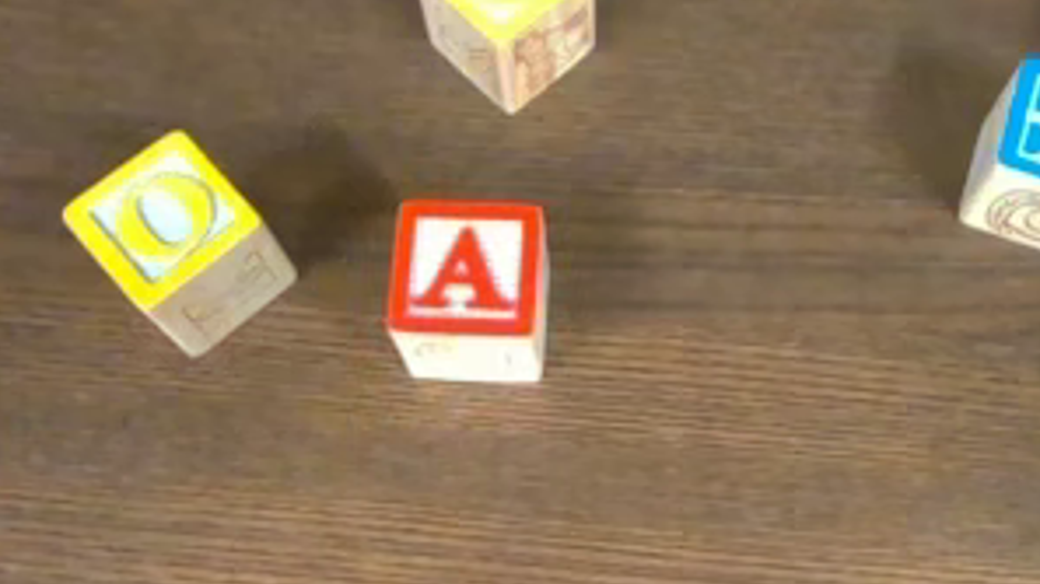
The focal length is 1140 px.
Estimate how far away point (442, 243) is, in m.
0.237
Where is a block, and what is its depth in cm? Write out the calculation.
Position in the image: (180, 243)
Endpoints: (118, 168), (247, 320)
Span in pixels = sqrt((247 - 118)^2 + (320 - 168)^2) = 199 px
Physical span ≈ 4.1 cm
Distance = focal length * physical span / span in pixels = 1140 * 4.1 / 199 = 23.5 cm
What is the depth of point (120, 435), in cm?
25.3
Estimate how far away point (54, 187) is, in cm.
27.0
